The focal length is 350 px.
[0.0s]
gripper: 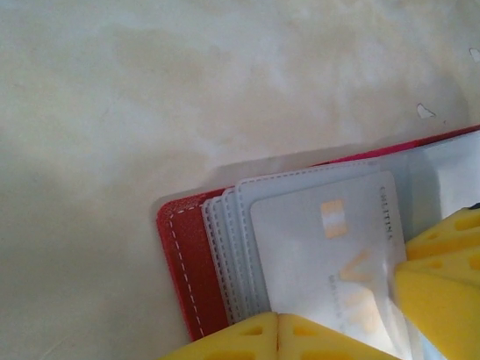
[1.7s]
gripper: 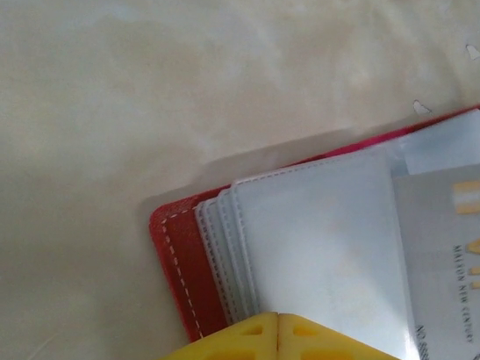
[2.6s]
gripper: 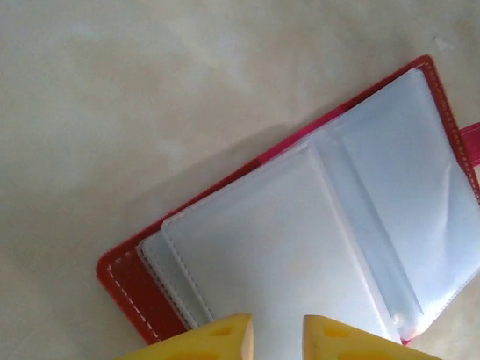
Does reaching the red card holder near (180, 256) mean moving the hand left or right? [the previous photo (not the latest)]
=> left
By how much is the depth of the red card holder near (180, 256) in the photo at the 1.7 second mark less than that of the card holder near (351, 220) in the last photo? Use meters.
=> 0.035 metres
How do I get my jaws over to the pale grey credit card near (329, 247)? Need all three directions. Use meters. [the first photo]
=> right by 0.015 metres / up by 0.016 metres / forward by 0.018 metres
